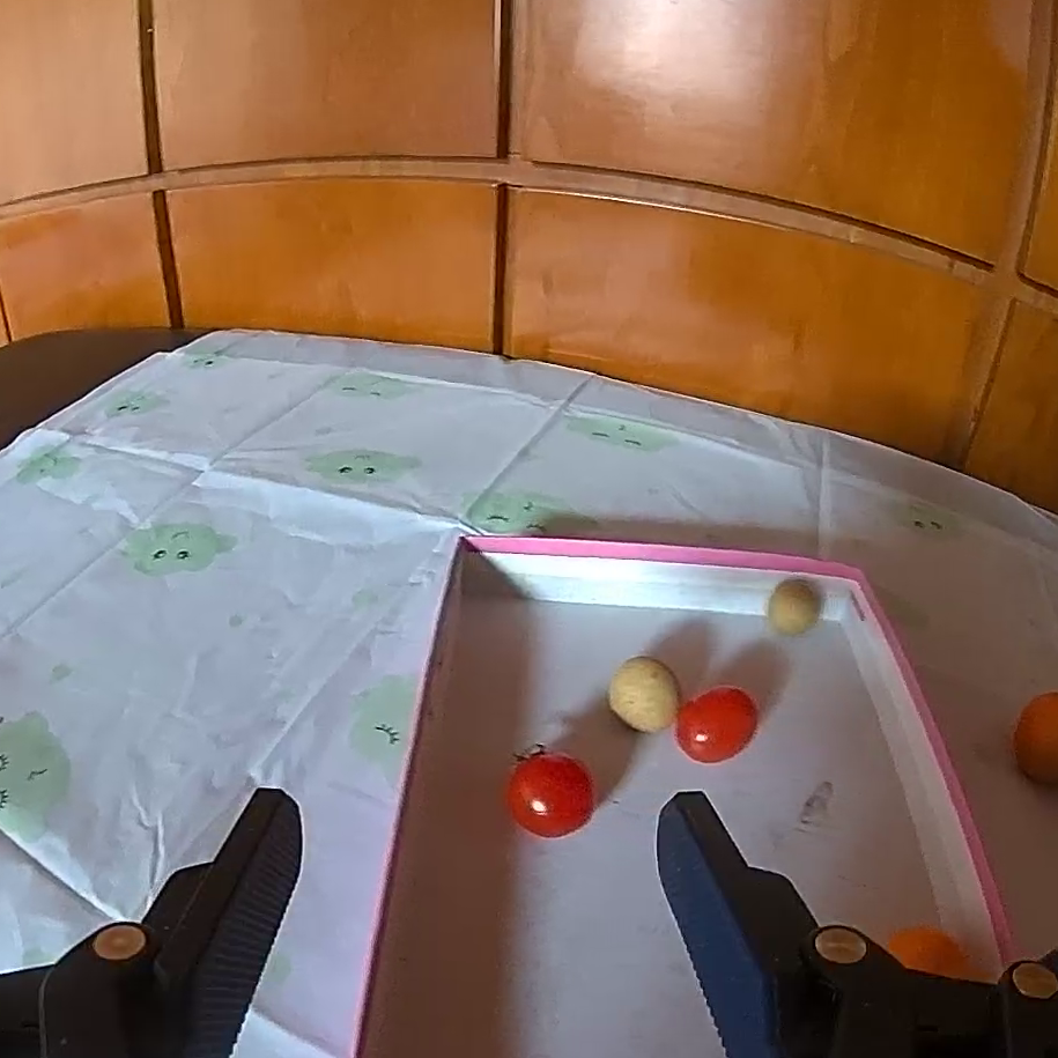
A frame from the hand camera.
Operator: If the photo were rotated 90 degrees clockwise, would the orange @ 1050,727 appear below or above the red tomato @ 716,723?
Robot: below
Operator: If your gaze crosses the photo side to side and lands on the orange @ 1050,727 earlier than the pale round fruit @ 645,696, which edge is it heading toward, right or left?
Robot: left
